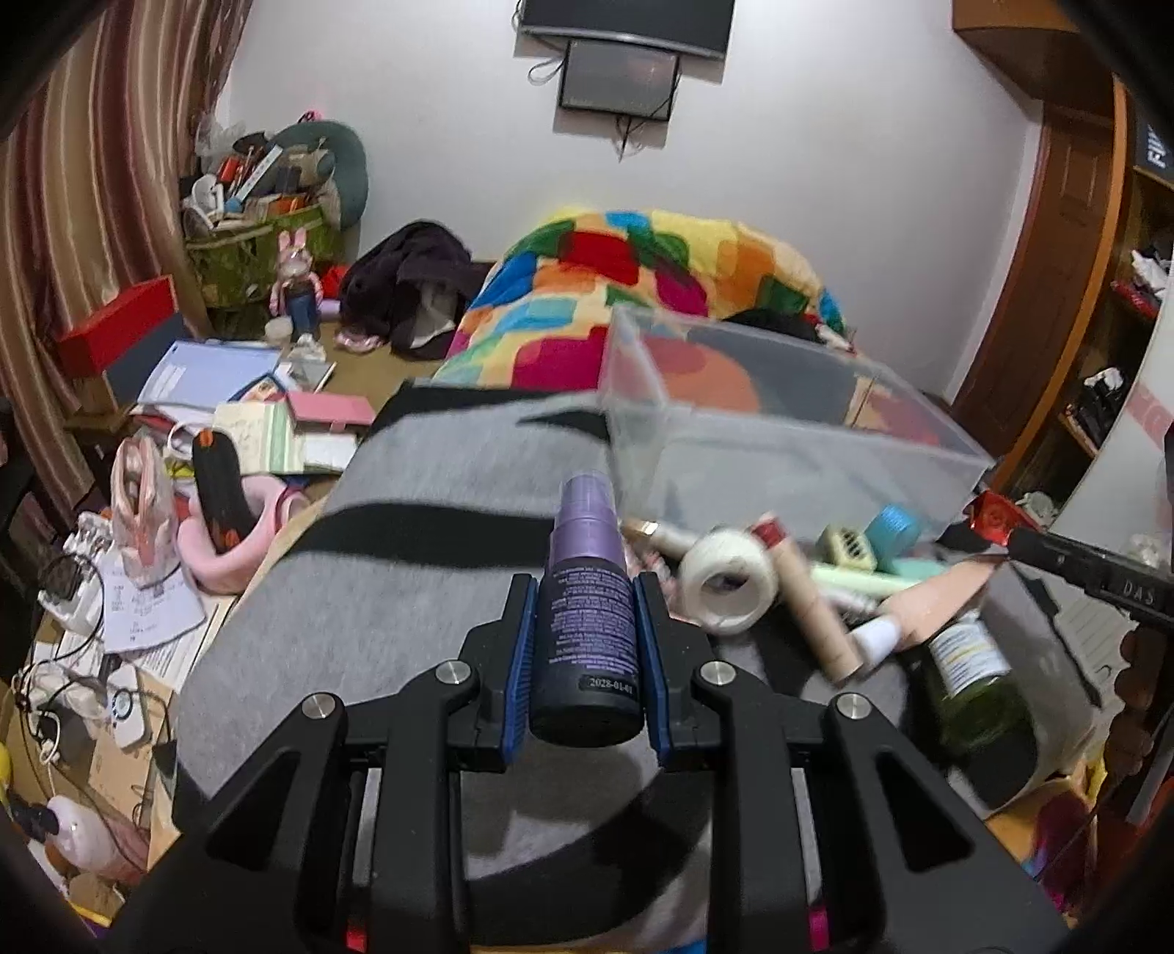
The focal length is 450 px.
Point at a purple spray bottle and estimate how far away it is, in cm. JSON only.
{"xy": [585, 624], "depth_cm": 9.2}
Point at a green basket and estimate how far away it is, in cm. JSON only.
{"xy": [257, 250], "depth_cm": 109.9}
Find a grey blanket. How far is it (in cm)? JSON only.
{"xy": [412, 588], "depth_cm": 17.5}
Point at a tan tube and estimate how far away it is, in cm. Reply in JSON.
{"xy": [815, 617], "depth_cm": 16.7}
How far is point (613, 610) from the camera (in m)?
0.097
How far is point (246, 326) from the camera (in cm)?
129.4
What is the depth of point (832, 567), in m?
0.203
